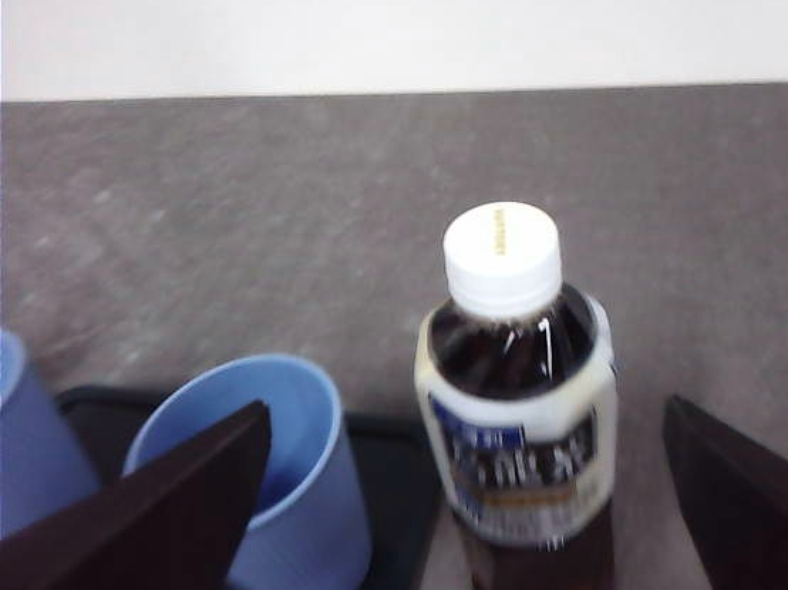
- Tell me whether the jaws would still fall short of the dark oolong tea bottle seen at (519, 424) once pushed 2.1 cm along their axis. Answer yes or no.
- yes
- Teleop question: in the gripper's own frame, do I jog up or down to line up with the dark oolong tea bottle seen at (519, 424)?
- down
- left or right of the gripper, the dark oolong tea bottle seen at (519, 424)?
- right
